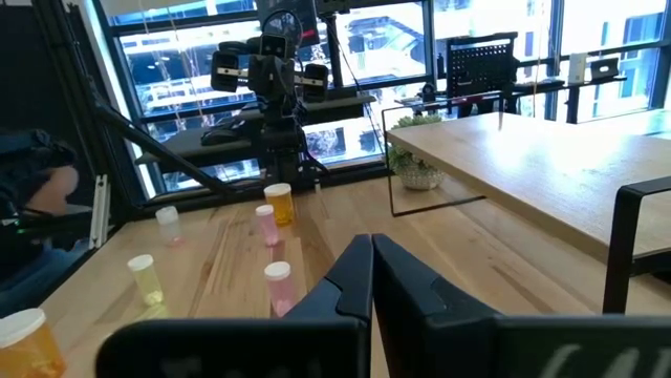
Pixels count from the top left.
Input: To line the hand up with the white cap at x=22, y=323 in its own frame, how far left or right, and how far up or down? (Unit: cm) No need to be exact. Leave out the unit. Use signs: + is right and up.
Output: -31, -17
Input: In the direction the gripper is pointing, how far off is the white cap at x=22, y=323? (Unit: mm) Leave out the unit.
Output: 150
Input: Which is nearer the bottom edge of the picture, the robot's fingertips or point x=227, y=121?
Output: the robot's fingertips
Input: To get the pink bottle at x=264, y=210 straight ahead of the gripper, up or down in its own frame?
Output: down
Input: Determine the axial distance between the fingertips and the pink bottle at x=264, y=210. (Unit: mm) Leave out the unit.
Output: 379
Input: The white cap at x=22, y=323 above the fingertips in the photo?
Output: no
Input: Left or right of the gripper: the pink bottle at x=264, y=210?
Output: left
